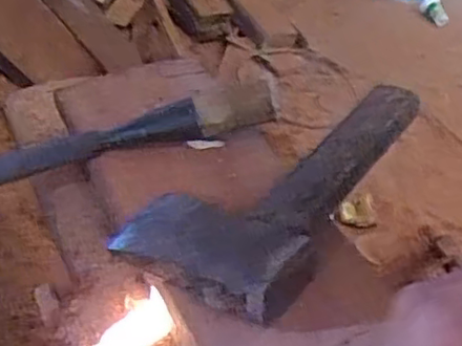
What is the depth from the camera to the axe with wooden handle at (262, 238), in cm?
47.3
